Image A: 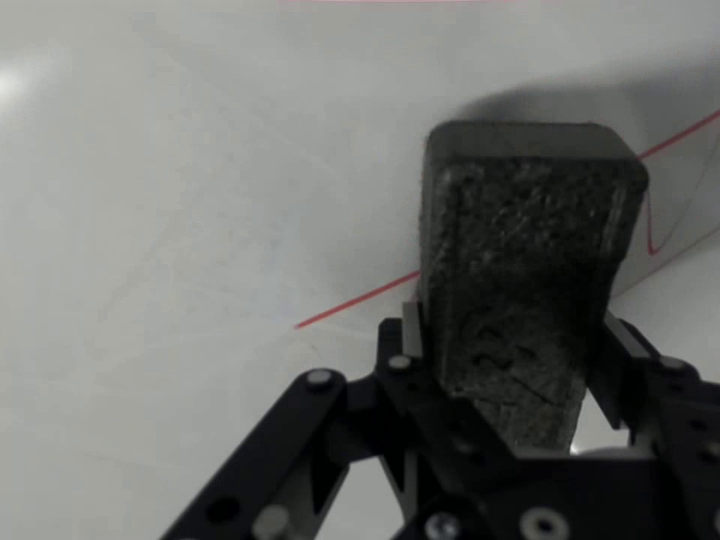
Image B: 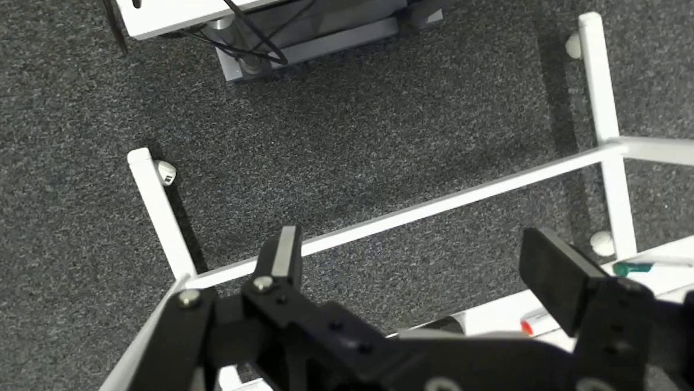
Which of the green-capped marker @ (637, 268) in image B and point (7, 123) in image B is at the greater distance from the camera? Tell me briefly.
Looks like point (7, 123) in image B.
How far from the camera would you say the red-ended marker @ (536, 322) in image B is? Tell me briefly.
Estimated at 19.0in.
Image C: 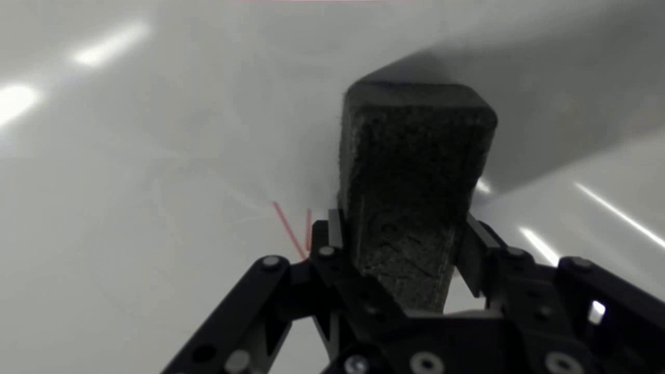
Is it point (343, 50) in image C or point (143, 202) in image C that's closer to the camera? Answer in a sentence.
The closer one is point (343, 50) in image C.
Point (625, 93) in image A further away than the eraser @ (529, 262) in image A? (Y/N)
Y.
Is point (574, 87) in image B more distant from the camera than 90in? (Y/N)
N.
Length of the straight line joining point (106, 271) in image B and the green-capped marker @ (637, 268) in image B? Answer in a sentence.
They're about 50.2in apart.
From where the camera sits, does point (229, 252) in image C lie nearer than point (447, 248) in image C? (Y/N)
N.
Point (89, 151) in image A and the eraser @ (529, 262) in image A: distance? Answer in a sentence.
It comes to 4.6in.
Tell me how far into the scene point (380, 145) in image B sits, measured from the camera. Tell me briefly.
48.2in or so.
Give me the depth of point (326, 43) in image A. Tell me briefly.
Close to 5.4in.
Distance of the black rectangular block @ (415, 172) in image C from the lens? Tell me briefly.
5.0in.
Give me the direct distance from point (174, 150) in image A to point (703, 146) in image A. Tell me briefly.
Roughly 7.2in in a straight line.
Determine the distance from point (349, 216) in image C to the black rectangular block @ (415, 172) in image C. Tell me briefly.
About 1.2in apart.
